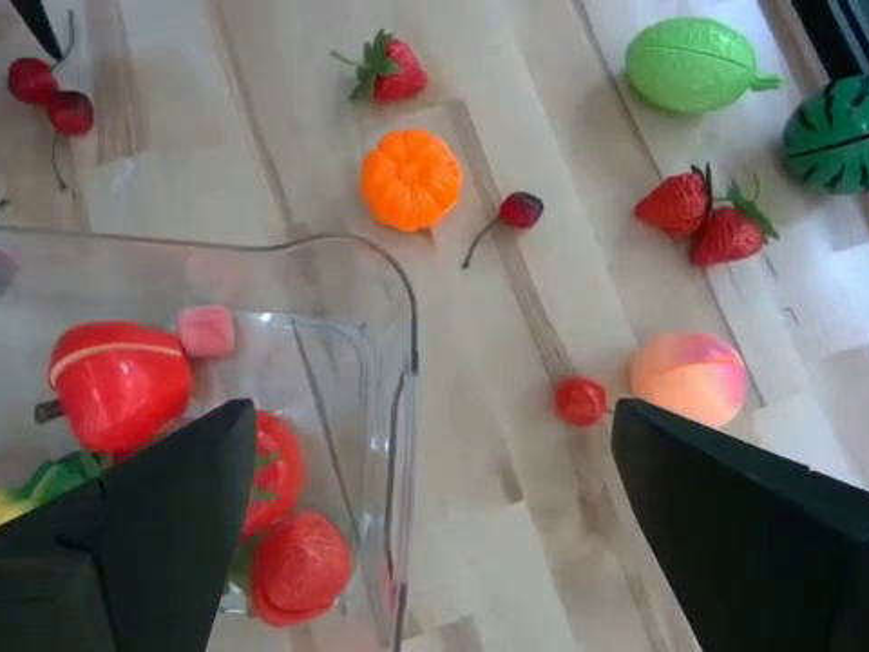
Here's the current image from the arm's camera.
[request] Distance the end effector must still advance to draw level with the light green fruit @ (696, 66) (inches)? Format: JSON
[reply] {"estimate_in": 9.7}
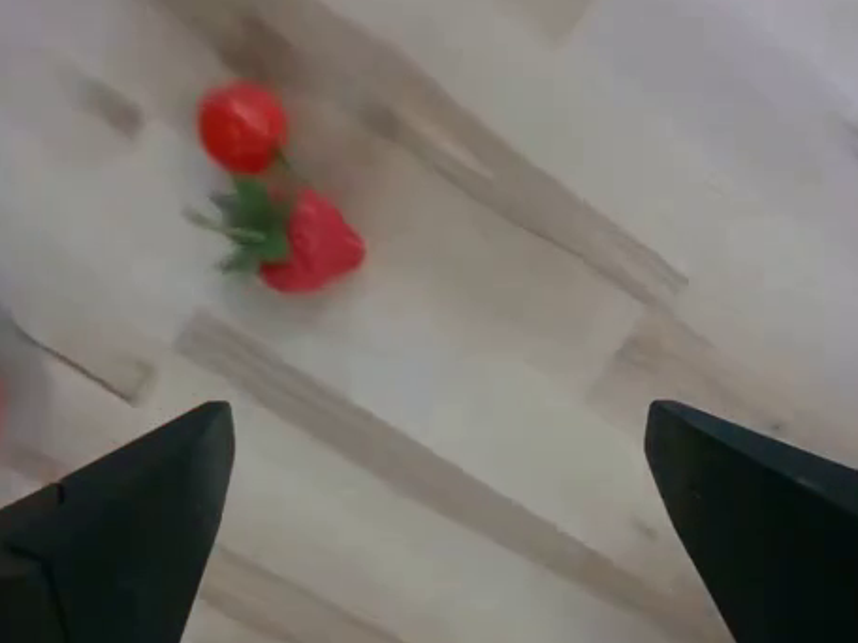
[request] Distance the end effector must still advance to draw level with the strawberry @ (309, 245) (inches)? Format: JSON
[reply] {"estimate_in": 3.0}
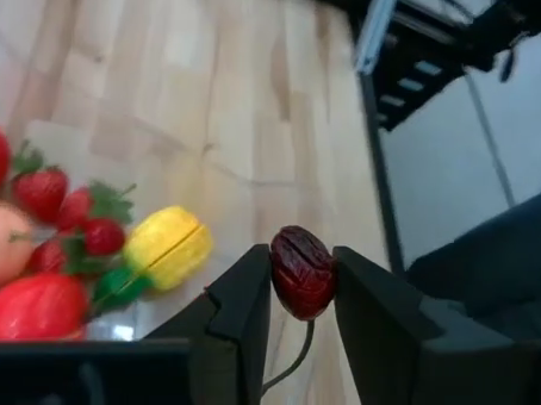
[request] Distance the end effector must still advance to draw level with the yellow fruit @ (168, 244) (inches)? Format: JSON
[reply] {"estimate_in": 4.6}
